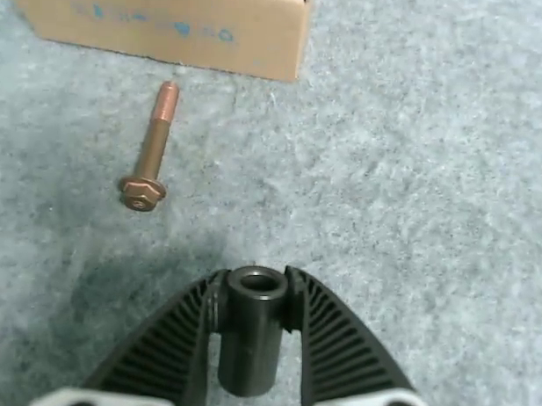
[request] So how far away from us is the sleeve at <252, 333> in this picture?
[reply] Roughly 0.114 m.
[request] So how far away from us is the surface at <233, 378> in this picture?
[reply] Roughly 0.123 m.
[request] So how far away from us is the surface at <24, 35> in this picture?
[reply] Roughly 0.235 m.
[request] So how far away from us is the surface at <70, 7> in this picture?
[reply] Roughly 0.207 m.
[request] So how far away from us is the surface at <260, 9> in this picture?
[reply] Roughly 0.185 m.
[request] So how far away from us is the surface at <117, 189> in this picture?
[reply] Roughly 0.189 m.
